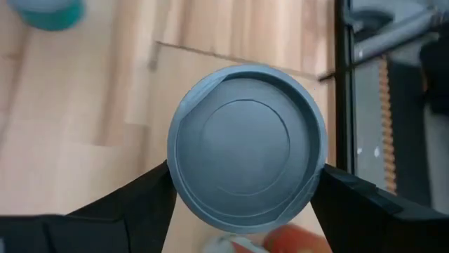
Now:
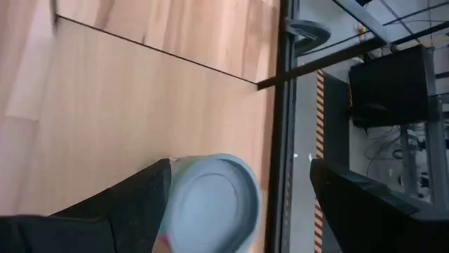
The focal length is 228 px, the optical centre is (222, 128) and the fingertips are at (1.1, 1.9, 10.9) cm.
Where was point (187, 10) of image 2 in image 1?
[247, 18]
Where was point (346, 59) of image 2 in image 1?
[415, 38]
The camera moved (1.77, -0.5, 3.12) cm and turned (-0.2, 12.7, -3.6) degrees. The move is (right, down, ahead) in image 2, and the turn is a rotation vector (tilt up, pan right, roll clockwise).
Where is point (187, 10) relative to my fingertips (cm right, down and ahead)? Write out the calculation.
Same point in image 1: (247, 18)
Lens distortion: small
With the camera's turn undone = (247, 18) rotated by (0.2, -12.7, 3.6) degrees = (203, 18)
Parallax in x = 203 - 187 = 16 px
Pixels from centre = 203 - 222 = -19 px
Depth = (focal length * move right - pixels from centre * move ahead) / parallax = (228 * 1.77 - (-19) * 3.12) / 16 = (403.56 - (-59.28)) / 16 = 462.84 / 16 = 28.9 cm
Right of the camera = (x - centre x) * depth / focal length = (187 - 222) * 28.9 / 228 = -4.4 cm
Down from the camera = (y - centre y) * depth / focal length = (10 - 128) * 28.9 / 228 = -15.0 cm
Offset = (right, down, depth) - fingertips = (-4.4, -15.0, 28.9) - (1.1, 1.9, 10.9) = (-5.5, -16.9, 18.0) cm
If I closed now, would that point be between the fingertips? no
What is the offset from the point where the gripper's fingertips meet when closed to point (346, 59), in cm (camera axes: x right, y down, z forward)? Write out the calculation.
Same point in image 1: (415, 38)
Lens distortion: small
With the camera's turn undone = (415, 38) rotated by (0.2, -12.7, 3.6) degrees = (345, 59)
Parallax in x = 345 - 346 = -1 px, too small to triangulate
Depth by eye ~ 19.2 cm
Right of the camera = (x - centre x) * depth / focal length = (346 - 222) * 19.2 / 228 = 10.4 cm
Down from the camera = (y - centre y) * depth / focal length = (59 - 128) * 19.2 / 228 = -5.8 cm
Offset = (right, down, depth) - fingertips = (10.4, -5.8, 19.2) - (1.1, 1.9, 10.9) = (9.3, -7.7, 8.3) cm
If I closed now, would that point be between the fingertips? no
